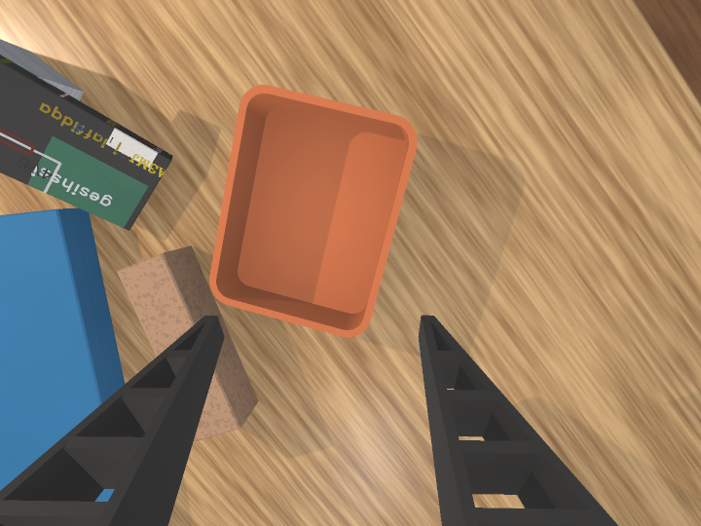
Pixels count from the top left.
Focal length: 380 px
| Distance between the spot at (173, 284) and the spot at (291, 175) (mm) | 78 mm |
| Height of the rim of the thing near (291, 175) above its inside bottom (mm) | 25 mm |
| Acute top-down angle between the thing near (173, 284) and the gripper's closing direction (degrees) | 70 degrees |
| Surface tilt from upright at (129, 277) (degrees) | 90 degrees |
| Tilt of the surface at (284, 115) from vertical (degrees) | 90 degrees |
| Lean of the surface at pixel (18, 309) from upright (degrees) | 90 degrees |
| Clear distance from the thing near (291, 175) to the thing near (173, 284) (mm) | 16 mm |
